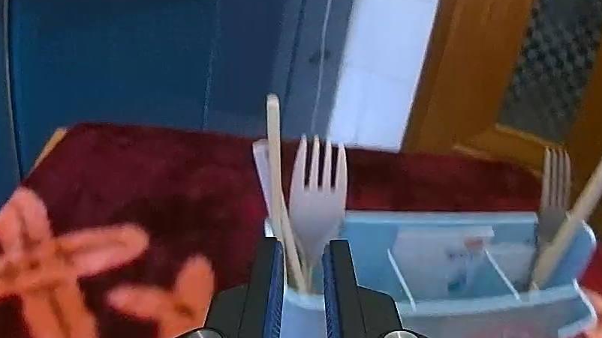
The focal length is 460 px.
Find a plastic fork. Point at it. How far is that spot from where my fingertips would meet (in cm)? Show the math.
Where the fingertips would meet: at (306, 252), depth: about 13.1 cm
Plastic fork: at (319, 188), depth: about 20.8 cm
Forward = object depth - fingertip depth = 20.8 - 13.1 = 7.7 cm
Right of the fingertips: about 0.6 cm
Down from the fingertips: about -0.9 cm
Total distance = sqrt(forward^2 + right^2 + down^2) = sqrt(7.7^2 + 0.6^2 + (-0.9)^2) = 7.8 cm
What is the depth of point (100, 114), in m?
0.739
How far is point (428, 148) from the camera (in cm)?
154.1
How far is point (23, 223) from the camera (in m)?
0.298
